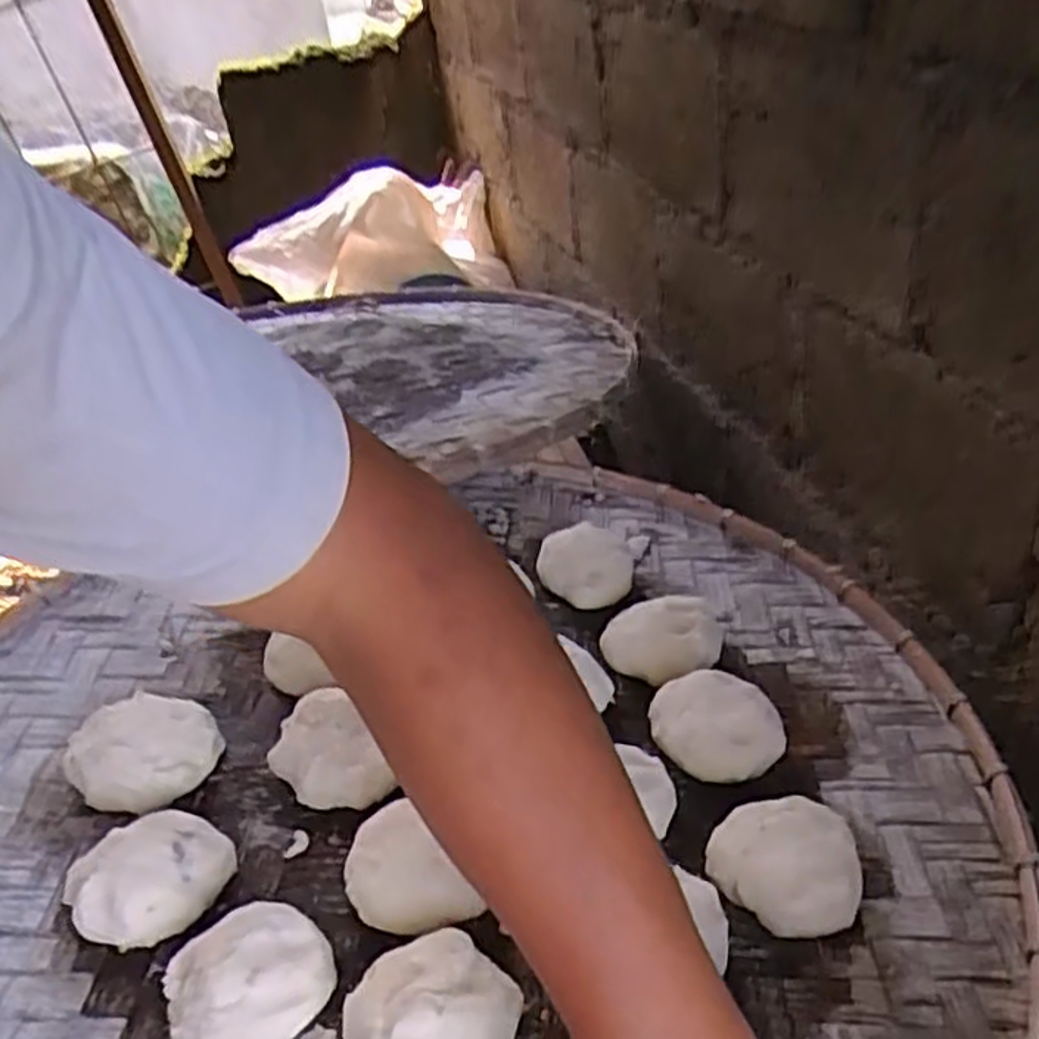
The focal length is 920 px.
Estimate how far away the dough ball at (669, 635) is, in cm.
69.3
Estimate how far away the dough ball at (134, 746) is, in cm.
59.0
